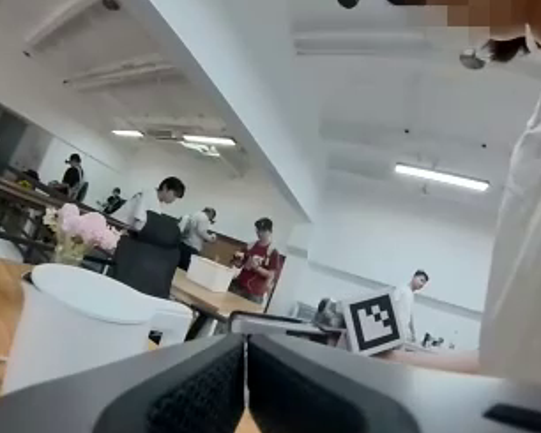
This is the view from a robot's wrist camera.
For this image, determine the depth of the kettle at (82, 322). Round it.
0.2 metres.
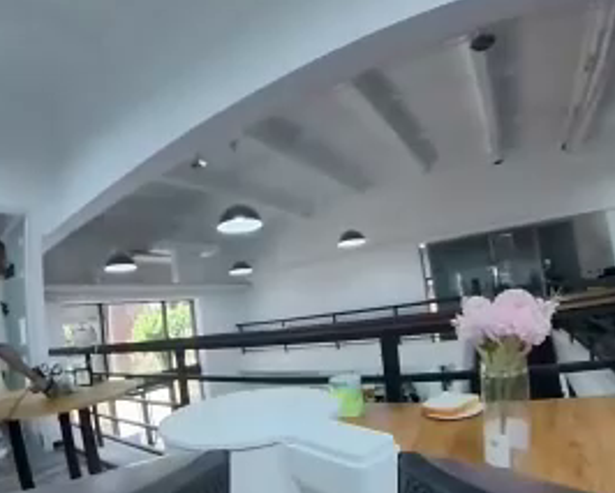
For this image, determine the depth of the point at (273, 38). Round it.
1.7 metres.
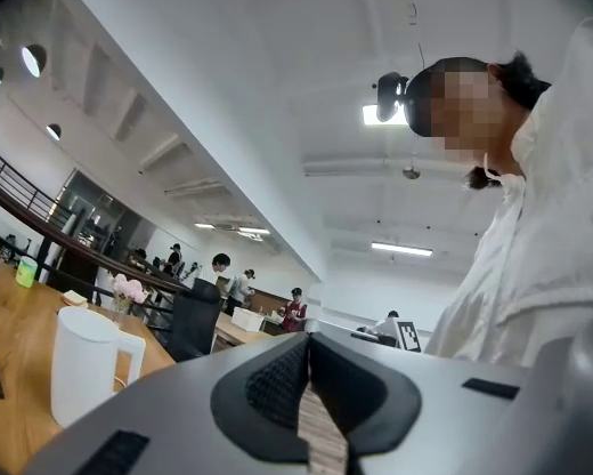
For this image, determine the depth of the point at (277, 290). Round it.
5.0 metres.
